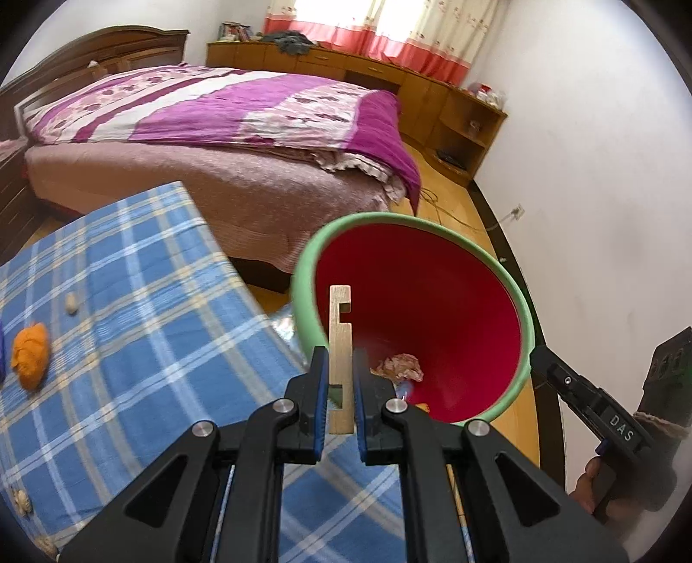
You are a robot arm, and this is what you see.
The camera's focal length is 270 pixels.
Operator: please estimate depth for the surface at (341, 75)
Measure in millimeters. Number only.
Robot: 2106
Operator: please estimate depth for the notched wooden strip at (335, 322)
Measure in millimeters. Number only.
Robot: 131
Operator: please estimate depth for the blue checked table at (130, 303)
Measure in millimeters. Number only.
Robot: 177
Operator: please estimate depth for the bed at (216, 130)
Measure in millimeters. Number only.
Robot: 565
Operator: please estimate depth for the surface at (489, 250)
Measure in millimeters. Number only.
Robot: 1490
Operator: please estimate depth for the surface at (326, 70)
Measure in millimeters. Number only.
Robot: 2079
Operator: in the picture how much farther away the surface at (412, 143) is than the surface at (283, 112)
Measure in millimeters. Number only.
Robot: 1799
